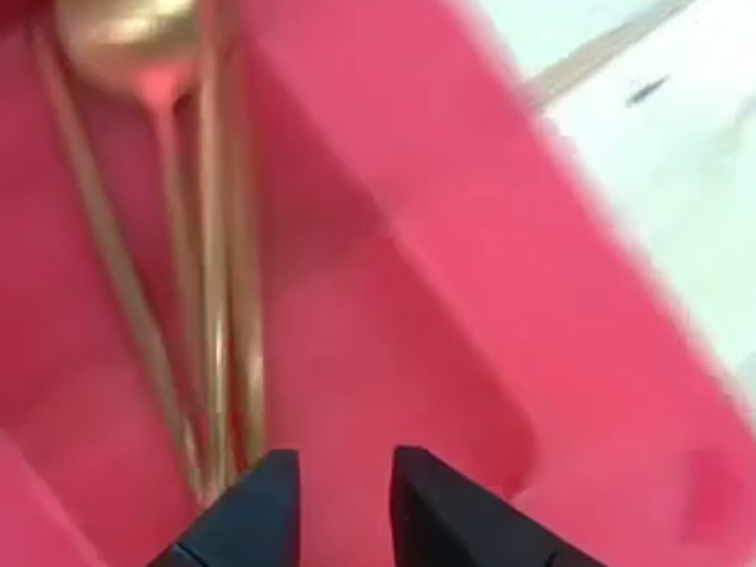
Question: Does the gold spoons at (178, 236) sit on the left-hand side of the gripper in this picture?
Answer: yes

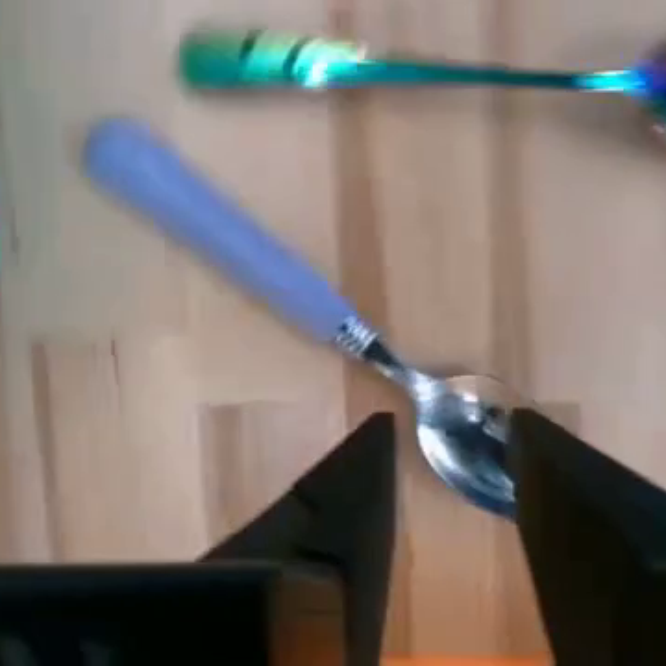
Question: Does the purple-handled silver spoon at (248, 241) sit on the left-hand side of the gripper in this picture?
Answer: yes

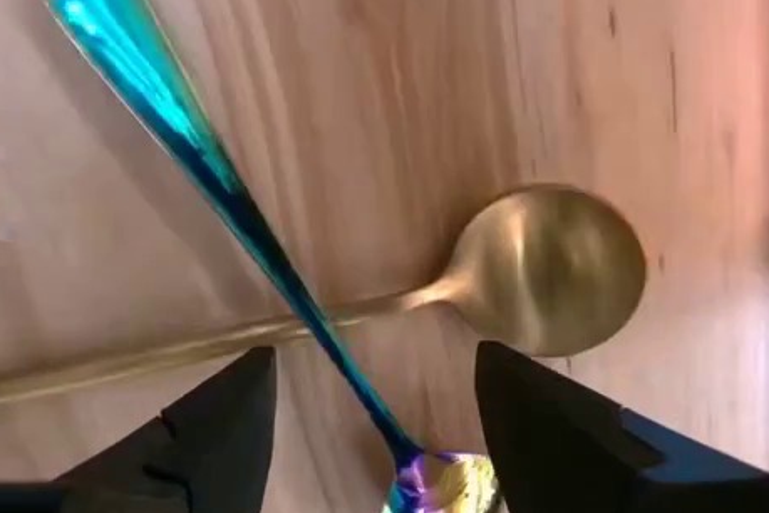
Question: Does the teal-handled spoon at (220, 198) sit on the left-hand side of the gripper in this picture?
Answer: yes

